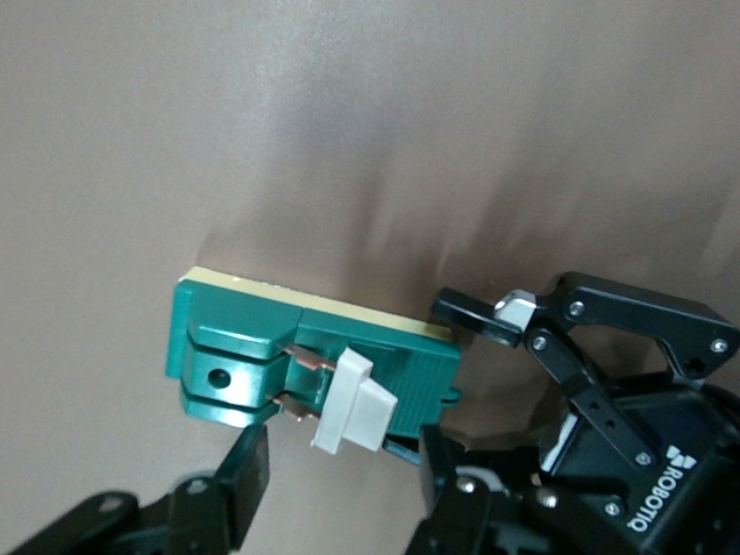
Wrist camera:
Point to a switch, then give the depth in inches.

(229, 348), 6.4 inches

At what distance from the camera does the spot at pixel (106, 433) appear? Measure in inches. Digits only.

8.9

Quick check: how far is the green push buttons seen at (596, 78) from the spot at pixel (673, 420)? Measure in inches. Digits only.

Not found.

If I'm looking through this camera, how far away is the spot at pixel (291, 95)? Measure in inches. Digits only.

6.9

